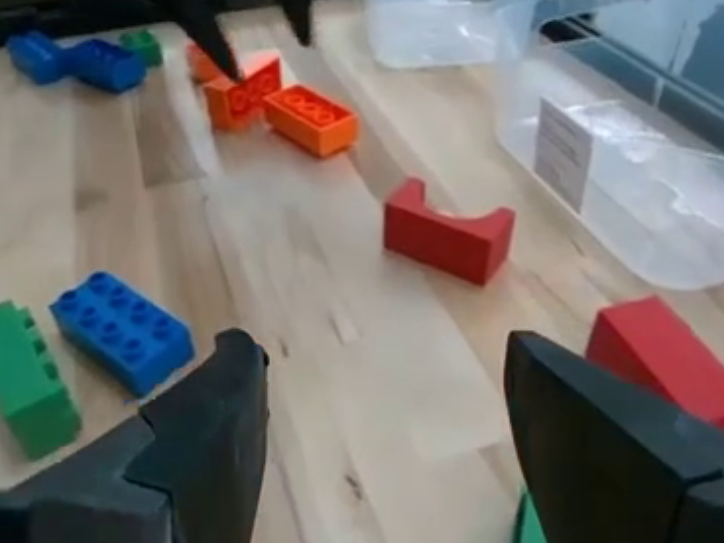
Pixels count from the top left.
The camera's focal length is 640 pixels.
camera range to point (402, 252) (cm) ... 34.4
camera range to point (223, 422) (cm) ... 7.9
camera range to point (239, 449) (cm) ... 8.8
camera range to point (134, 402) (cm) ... 27.2
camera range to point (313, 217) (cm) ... 37.1
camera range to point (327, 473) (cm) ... 24.8
